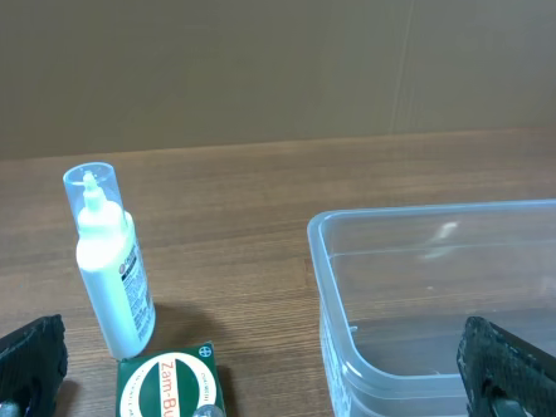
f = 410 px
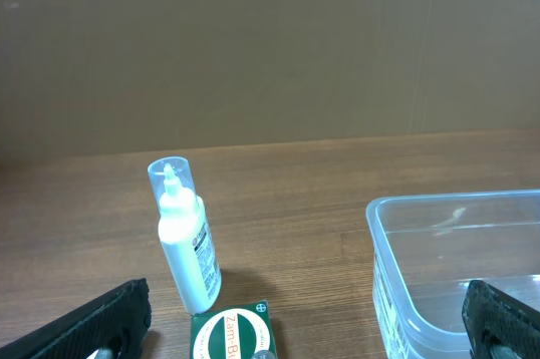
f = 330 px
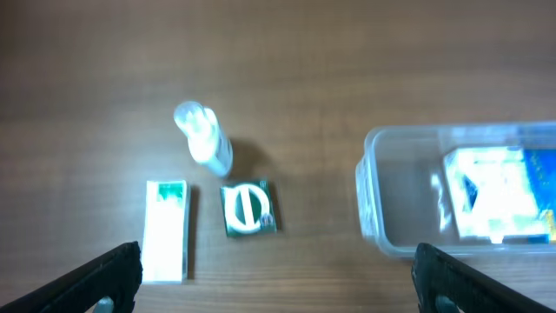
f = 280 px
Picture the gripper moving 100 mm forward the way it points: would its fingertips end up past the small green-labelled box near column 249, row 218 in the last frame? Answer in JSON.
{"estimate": false}
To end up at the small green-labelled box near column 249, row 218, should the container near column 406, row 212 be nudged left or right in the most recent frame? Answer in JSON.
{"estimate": "left"}
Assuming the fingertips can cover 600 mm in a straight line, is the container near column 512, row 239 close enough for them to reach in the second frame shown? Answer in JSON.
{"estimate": true}
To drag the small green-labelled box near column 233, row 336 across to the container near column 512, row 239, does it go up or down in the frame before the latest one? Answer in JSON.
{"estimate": "up"}
